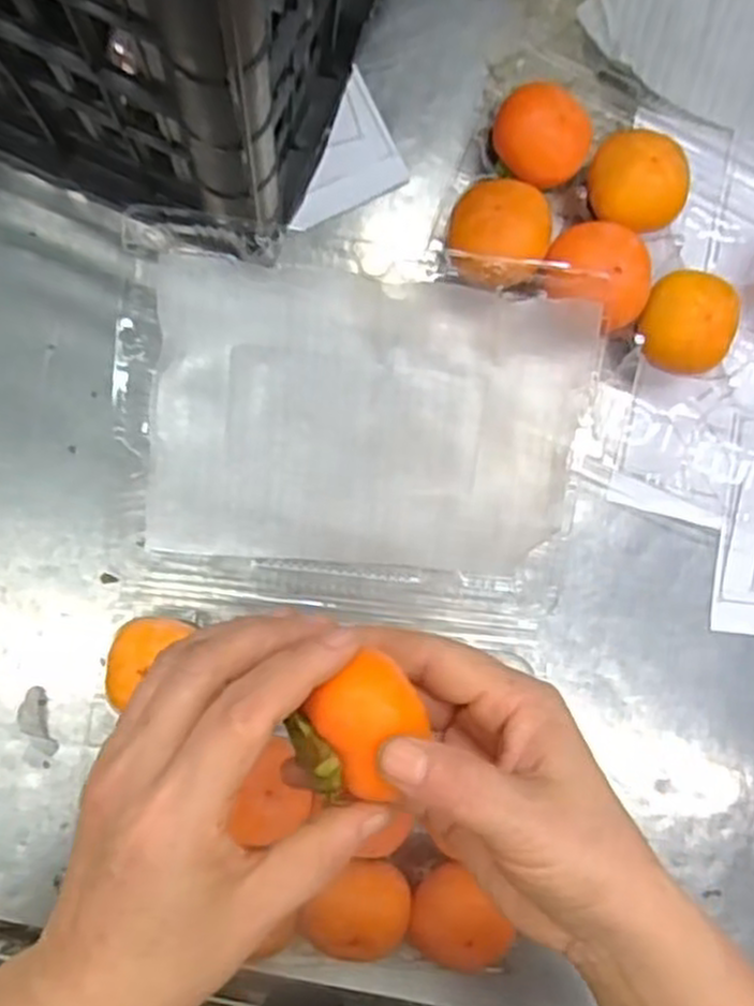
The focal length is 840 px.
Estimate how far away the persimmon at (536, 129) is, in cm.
42.9
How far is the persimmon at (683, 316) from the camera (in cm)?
44.2
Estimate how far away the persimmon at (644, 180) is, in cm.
42.6
